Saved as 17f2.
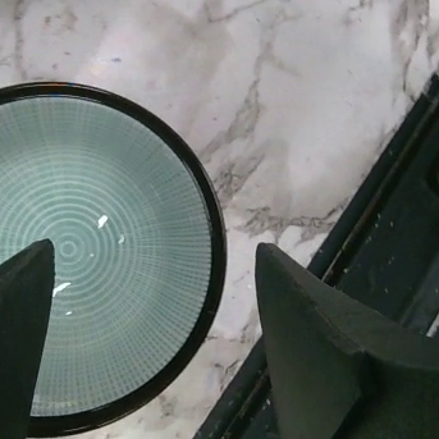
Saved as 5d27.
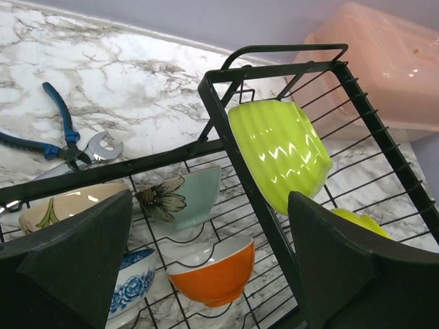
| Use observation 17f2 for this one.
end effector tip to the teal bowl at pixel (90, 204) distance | 5.2 cm |
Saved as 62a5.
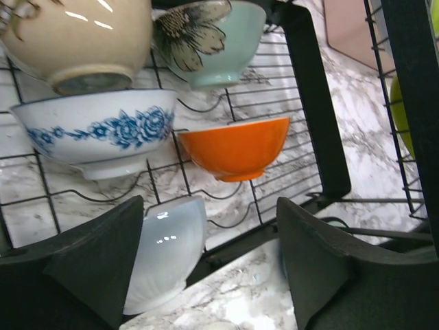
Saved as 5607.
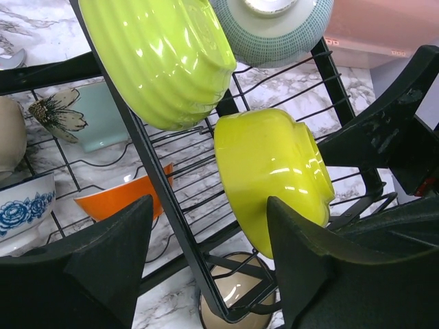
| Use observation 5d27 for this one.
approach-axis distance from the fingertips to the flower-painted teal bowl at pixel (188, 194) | 10.5 cm |
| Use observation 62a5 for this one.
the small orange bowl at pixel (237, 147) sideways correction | right 2.0 cm |
